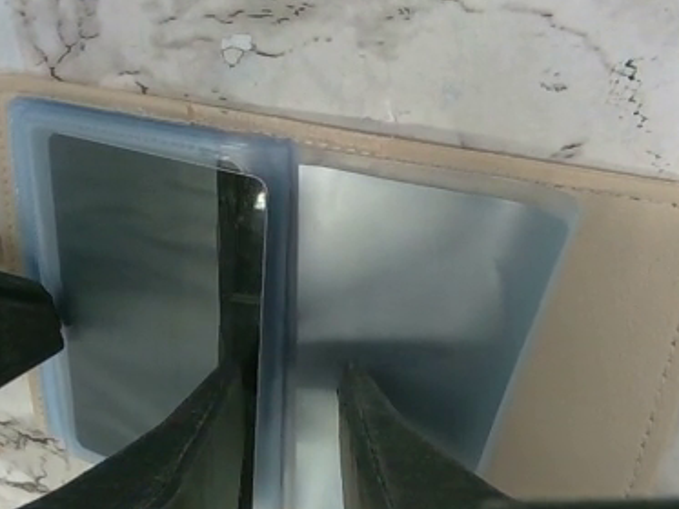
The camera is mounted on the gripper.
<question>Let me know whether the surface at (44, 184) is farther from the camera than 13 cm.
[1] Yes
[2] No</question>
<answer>1</answer>
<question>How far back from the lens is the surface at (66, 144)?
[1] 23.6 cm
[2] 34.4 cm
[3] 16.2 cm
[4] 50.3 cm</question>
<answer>3</answer>
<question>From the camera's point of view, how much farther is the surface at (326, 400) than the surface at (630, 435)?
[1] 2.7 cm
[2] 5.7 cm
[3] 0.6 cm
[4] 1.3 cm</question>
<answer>1</answer>
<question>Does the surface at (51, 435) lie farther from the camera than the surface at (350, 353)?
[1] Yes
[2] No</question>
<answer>1</answer>
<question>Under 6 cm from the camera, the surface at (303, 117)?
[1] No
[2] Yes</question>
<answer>1</answer>
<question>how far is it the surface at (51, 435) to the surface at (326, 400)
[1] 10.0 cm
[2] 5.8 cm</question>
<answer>1</answer>
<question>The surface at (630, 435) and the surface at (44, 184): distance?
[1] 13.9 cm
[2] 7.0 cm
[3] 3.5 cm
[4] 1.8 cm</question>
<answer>1</answer>
